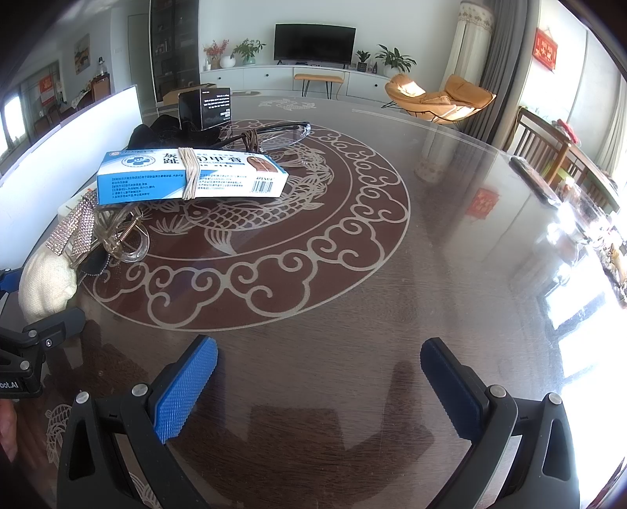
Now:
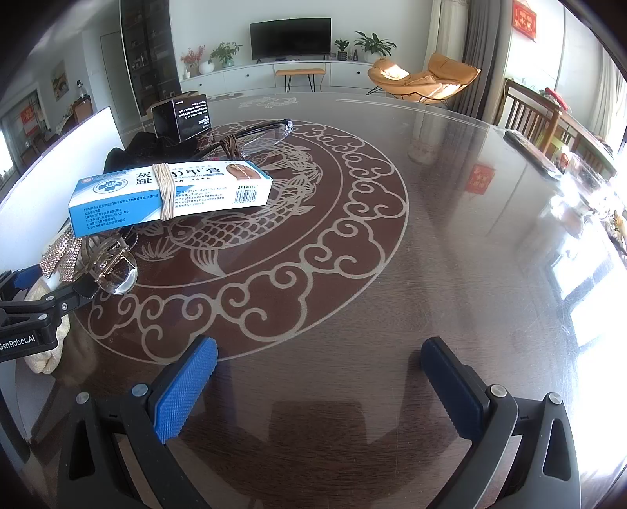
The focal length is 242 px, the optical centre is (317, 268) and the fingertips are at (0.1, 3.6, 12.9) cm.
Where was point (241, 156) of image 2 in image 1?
[259, 150]
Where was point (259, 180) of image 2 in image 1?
[276, 173]
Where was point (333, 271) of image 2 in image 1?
[336, 262]
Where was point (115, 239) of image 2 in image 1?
[130, 212]
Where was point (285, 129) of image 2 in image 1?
[303, 131]
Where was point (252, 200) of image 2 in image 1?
[267, 191]
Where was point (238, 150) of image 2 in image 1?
[257, 145]
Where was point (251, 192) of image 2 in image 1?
[268, 184]
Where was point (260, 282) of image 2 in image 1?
[269, 263]
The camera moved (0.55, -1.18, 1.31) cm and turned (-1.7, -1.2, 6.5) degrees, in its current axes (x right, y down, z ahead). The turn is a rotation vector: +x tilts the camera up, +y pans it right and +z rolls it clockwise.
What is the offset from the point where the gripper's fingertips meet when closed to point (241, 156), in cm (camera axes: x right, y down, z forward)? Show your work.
Match in image 1: (259, 150)
Lens distortion: too large to triangulate
Estimated depth ≈ 21.3 cm
Right of the camera ≈ -7.6 cm
Down from the camera ≈ -11.2 cm
From the fingertips = (right, down, depth) - fingertips = (-7.6, -11.2, 21.3) - (0.1, 3.6, 12.9) = (-7.7, -14.8, 8.4) cm
Between the fingers? no
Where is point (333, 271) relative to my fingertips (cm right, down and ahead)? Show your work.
Match in image 1: (336, 262)
Lens distortion: small
Corrected for the turn = (336, 262) rotated by (1.7, 1.2, -6.5) degrees = (340, 252)
Parallax in y = 252 - 271 = -19 px
Pixels from centre = 252 - 268 = -16 px
Depth = (focal length × move down - pixels from centre × move ahead) / parallax = (242 × (-1.18) - (-16) × 1.31) / (-19) = (-285.56 - (-20.96)) / (-19) = -264.6 / (-19) = 13.9 cm
Right of the camera = (x - centre x) × depth / focal length = (333 - 317) × 13.9 / 242 = 0.9 cm
Down from the camera = (y - centre y) × depth / focal length = (271 - 268) × 13.9 / 242 = 0.2 cm
From the fingertips = (right, down, depth) - fingertips = (0.9, 0.2, 13.9) - (0.1, 3.6, 12.9) = (0.8, -3.4, 1.0) cm
Between the fingers? no
